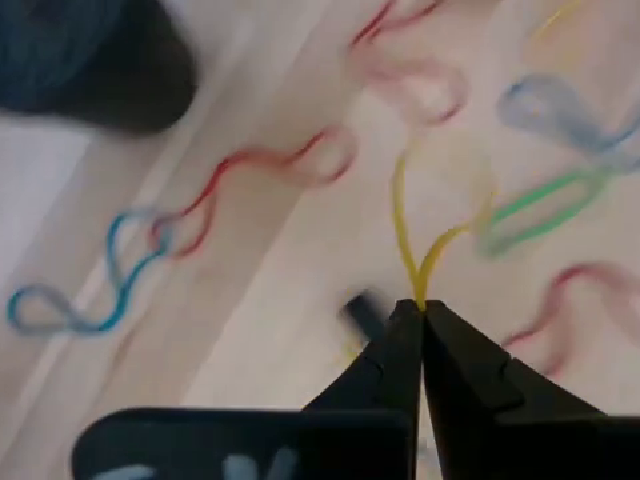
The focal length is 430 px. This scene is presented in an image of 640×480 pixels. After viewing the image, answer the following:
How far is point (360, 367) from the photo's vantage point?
69mm

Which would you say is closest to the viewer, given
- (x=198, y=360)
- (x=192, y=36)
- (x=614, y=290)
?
(x=614, y=290)

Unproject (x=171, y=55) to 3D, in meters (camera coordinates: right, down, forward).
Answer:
(-0.079, -0.100, 0.243)

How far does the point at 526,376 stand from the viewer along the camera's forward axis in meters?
0.063

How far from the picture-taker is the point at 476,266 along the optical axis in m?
0.246

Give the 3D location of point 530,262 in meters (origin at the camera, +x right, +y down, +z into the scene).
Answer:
(0.123, 0.013, 0.240)

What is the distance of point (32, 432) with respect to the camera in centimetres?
28.8

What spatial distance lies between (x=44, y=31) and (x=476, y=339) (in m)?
0.235

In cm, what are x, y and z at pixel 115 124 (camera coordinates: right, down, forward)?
(-11.3, -6.4, 25.4)

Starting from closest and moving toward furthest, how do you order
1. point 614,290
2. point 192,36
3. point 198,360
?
point 614,290
point 198,360
point 192,36

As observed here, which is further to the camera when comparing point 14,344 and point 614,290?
point 14,344

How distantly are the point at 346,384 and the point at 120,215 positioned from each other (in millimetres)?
263

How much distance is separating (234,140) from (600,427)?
0.892 feet

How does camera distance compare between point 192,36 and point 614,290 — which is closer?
point 614,290

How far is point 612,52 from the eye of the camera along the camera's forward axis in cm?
24.1

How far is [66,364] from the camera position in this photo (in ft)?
0.944

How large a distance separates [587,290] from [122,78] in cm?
26.9

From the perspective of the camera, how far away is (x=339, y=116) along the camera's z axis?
0.884 ft

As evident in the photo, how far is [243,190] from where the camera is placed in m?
0.277

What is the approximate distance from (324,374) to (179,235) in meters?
0.125

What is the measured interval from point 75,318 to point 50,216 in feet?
0.224

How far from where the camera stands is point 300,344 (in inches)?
10.27

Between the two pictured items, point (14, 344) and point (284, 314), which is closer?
point (284, 314)
